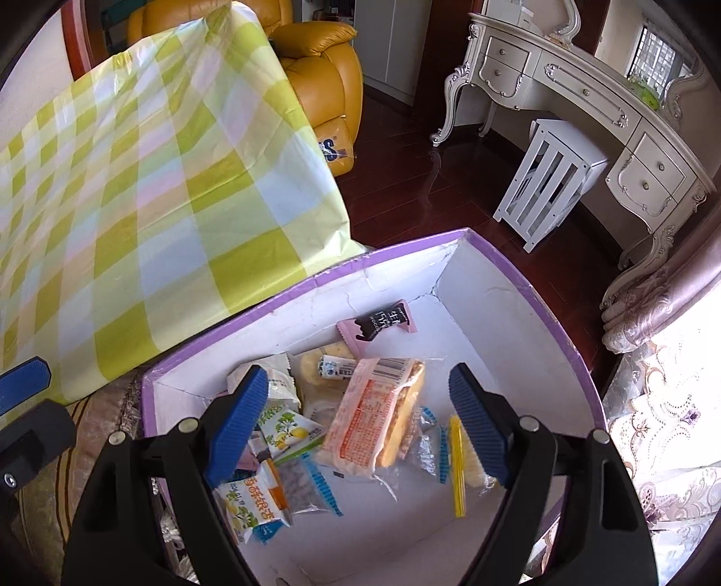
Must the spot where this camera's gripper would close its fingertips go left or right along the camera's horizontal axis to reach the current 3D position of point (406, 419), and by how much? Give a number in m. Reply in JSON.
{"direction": "right", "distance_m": 0.036}

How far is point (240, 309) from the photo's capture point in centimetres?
16.6

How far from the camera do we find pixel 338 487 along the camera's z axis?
217mm

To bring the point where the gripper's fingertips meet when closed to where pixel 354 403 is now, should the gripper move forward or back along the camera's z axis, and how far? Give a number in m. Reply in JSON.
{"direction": "forward", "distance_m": 0.067}

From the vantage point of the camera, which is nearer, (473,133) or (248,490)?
(248,490)

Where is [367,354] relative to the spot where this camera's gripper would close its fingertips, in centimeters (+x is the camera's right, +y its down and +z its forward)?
(0.7, 2.0, 14.3)

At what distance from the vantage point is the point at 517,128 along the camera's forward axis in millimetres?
1194

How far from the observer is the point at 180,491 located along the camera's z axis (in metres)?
0.043

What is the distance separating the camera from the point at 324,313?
0.242 m

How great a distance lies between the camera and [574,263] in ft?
3.261

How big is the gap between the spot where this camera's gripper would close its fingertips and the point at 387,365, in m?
0.087

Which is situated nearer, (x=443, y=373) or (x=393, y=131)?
(x=443, y=373)

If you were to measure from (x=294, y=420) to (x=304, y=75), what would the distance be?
1001mm

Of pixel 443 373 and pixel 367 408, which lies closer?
pixel 367 408

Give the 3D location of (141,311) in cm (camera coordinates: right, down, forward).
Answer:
(-14.9, 1.0, 14.7)

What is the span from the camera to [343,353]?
0.878 feet

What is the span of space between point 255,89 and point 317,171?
11.0cm

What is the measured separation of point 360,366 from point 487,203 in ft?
3.837

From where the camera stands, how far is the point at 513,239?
3.342 ft

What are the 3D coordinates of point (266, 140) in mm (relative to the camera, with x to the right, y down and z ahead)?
(-76, -129, 193)

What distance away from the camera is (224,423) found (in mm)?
72

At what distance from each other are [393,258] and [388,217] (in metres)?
0.856

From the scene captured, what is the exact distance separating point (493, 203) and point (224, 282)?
49.58 inches

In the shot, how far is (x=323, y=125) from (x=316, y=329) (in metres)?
0.857

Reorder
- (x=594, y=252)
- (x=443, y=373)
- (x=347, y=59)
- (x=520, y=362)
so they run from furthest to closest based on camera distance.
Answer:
(x=594, y=252) > (x=347, y=59) > (x=443, y=373) > (x=520, y=362)

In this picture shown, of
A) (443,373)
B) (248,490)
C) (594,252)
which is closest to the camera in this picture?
(248,490)

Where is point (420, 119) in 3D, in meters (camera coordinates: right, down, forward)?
(0.358, -1.046, 1.371)
